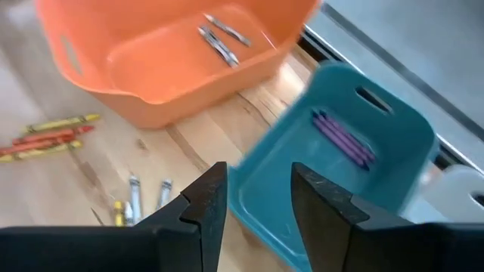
- If the gripper were directly over the yellow crayon at <76, 120> but should be over the purple crayon at <321, 125>, which way should it shift to correct the error, left or right?
A: left B: right
- B: right
- In a left-to-right mirrored copy of this picture, which half holds the yellow crayon at <76, 120>: left or right?
A: right B: left
- A: right
- Which side of the purple crayon at <321, 125> is its near side to the gripper, right or left, as the camera sees it?
A: left B: right
- A: left
